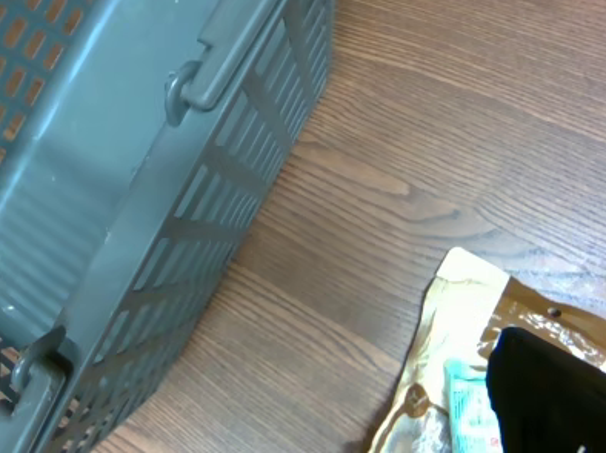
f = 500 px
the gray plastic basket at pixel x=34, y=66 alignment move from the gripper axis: left 17 cm, down 3 cm
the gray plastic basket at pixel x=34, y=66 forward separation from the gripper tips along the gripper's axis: 36 cm
